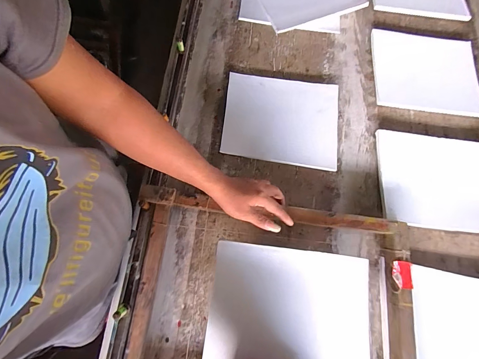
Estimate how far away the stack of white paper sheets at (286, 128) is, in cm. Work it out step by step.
Endpoints: (224, 114), (337, 129)
True size ≈ 27.8 cm
Size in pixels = sqrt((337 - 224)^2 + (129 - 114)^2) = 114 px
Focal length ≈ 290 px
Depth = focal length * true size / size in pixels = 290 * 27.8 / 114 = 70.7 cm
